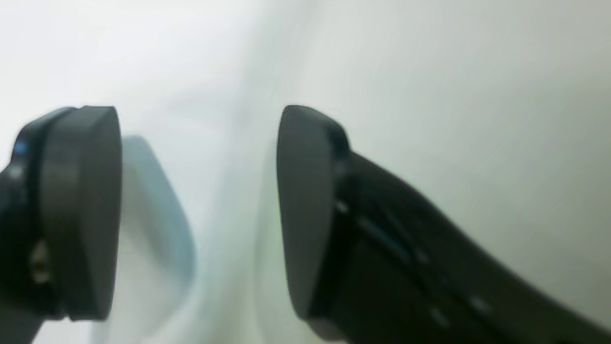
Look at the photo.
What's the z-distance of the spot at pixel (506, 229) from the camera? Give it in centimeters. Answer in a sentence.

From where the picture was taken, the spot at pixel (506, 229) is about 13 centimeters away.

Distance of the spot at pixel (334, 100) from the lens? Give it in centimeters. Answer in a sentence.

Looking through the camera, the spot at pixel (334, 100) is about 14 centimeters away.

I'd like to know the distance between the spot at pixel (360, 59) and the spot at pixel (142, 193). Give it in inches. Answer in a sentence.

The real-world distance between the spot at pixel (360, 59) and the spot at pixel (142, 193) is approximately 3 inches.

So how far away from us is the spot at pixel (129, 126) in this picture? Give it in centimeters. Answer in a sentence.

From the lens, the spot at pixel (129, 126) is about 14 centimeters away.

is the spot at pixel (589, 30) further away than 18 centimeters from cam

No.

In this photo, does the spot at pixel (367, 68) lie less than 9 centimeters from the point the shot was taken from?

No.

